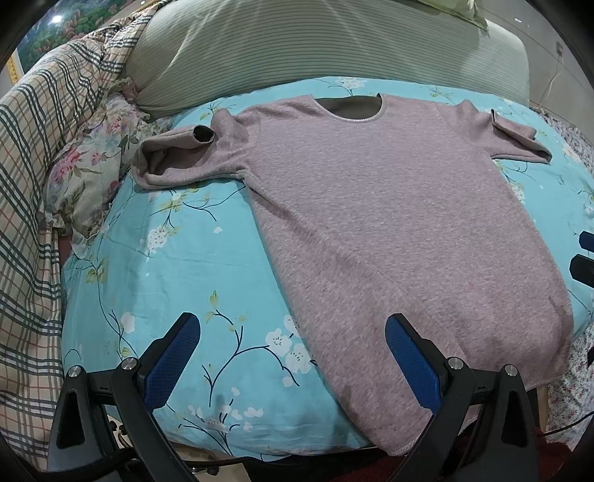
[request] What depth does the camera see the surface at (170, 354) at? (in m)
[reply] around 0.080 m
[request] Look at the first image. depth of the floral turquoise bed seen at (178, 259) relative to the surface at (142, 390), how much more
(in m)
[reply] around 0.228 m
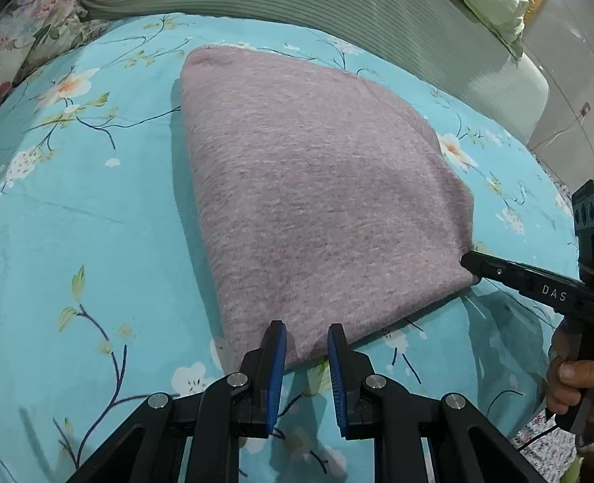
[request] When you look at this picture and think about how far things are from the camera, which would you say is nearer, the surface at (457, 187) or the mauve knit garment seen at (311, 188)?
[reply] the mauve knit garment seen at (311, 188)
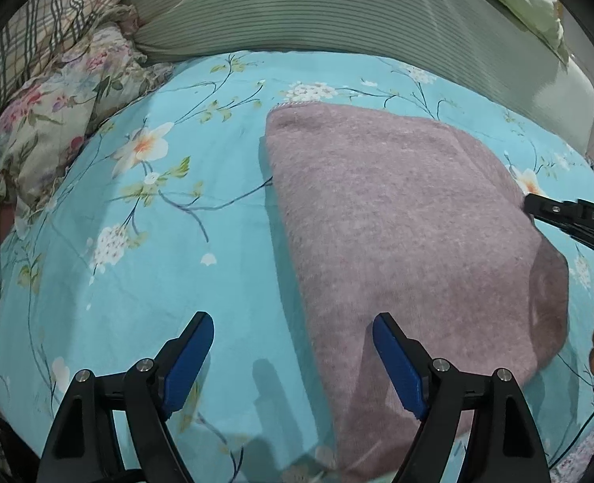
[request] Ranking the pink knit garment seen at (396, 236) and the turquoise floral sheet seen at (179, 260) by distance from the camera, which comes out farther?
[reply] the turquoise floral sheet
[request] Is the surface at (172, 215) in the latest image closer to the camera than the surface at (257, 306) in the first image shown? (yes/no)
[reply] yes
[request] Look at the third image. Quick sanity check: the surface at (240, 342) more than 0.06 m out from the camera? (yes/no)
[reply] yes
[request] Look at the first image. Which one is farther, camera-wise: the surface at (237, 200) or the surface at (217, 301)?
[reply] the surface at (237, 200)
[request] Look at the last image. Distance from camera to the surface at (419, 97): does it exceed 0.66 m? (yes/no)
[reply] no
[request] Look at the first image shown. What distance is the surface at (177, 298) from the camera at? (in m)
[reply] around 0.251 m
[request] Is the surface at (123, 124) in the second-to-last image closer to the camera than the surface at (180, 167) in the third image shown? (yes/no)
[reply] yes
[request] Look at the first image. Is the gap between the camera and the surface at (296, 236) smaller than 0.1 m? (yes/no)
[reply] no
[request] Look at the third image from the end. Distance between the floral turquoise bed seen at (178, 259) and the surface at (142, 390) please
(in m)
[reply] around 0.252 m
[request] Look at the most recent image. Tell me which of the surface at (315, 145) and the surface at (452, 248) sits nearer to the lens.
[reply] the surface at (452, 248)
